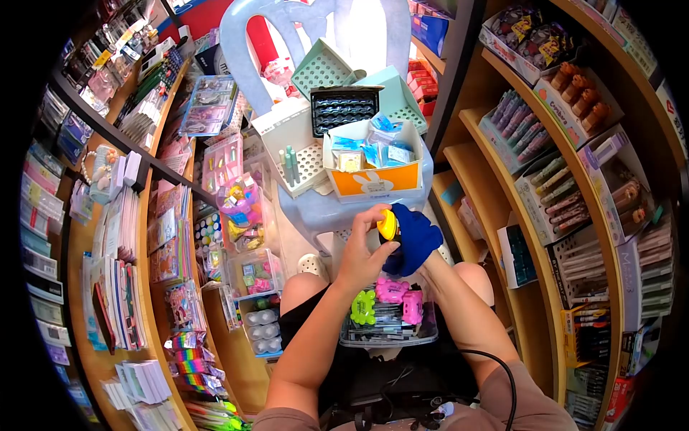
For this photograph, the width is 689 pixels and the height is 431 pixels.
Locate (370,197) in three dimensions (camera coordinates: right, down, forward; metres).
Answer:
(0.025, -0.038, 0.451)

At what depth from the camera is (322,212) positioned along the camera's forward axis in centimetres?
47.5

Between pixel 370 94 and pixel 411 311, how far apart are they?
0.470m

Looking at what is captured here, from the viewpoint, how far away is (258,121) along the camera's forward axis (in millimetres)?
400

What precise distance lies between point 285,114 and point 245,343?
34.62 inches

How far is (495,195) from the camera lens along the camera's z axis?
0.610 meters

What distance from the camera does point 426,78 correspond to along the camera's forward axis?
650 millimetres

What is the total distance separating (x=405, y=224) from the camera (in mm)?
325

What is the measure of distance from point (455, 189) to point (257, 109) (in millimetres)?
752

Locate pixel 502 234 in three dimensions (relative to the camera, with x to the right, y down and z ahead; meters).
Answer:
(0.398, 0.050, 0.515)

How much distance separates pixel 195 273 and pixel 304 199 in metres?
0.444

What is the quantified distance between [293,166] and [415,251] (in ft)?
0.910

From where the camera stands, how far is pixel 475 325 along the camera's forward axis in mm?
272

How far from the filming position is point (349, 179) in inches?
14.94

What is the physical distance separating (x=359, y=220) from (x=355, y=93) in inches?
11.86

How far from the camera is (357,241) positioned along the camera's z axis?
0.312m

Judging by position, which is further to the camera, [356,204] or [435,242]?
[356,204]

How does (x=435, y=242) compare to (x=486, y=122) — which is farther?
(x=486, y=122)

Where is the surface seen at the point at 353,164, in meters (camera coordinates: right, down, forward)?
(-0.007, -0.096, 0.407)

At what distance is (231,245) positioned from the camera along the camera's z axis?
801mm
